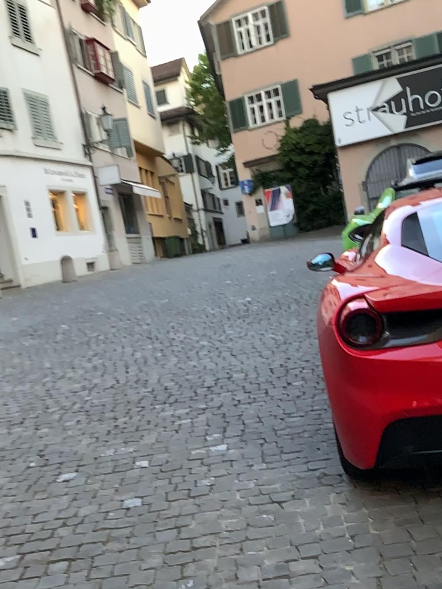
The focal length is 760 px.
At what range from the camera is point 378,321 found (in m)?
3.00

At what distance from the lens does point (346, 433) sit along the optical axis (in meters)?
3.08

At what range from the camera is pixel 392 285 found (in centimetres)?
311

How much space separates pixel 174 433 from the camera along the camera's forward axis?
469 cm

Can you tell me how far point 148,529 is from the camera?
3.29 metres

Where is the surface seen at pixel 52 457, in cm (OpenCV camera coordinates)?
(-102, 99, 456)

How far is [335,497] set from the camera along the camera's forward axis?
331 centimetres

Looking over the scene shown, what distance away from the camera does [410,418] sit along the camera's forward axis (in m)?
2.87

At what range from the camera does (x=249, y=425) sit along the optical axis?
457 cm

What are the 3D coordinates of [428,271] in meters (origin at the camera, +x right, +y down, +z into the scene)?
(0.89, -0.10, 3.32)

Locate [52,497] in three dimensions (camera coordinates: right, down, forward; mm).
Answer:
(-873, 1050, 3884)

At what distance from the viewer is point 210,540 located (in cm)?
309
